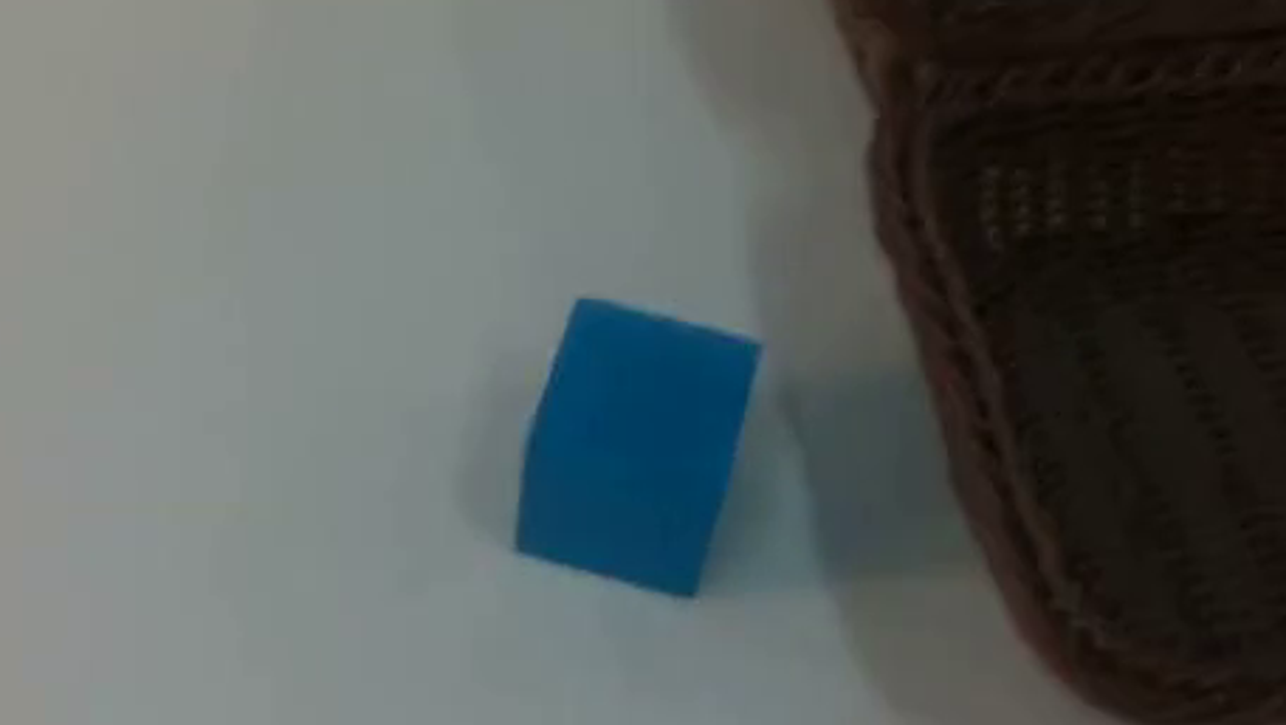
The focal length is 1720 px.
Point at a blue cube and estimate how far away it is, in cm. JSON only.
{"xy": [635, 449], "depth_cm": 41.3}
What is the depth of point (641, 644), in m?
0.44
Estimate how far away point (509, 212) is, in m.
0.51
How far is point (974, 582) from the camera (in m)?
0.46
